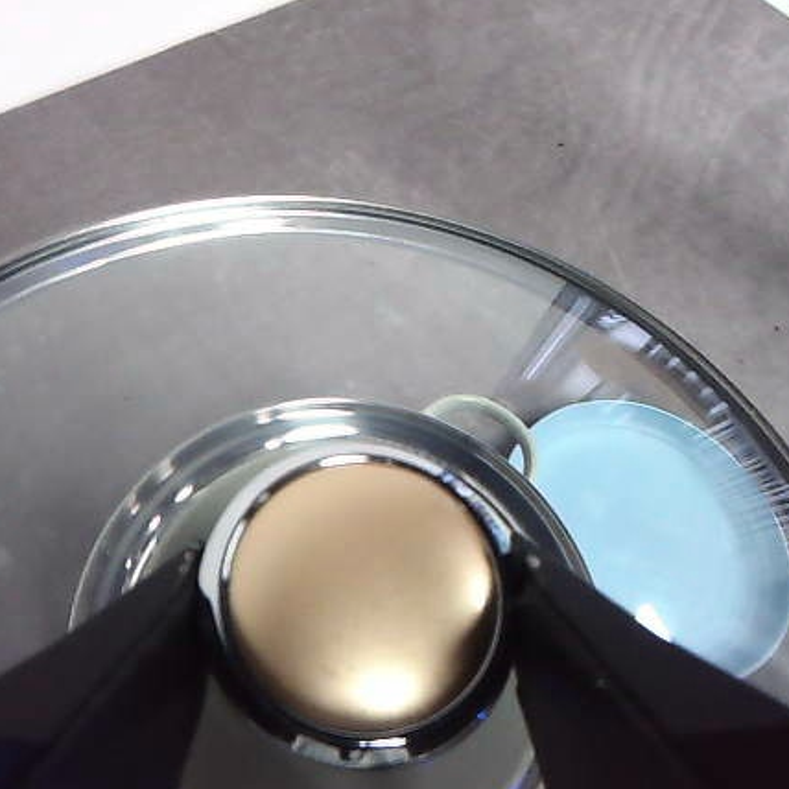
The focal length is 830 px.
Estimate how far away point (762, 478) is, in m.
0.198
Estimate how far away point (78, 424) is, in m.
0.552
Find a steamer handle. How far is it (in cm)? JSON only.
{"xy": [365, 588], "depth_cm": 10.7}
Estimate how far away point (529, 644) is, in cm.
11.0
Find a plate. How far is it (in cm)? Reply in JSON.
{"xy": [677, 524], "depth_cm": 56.8}
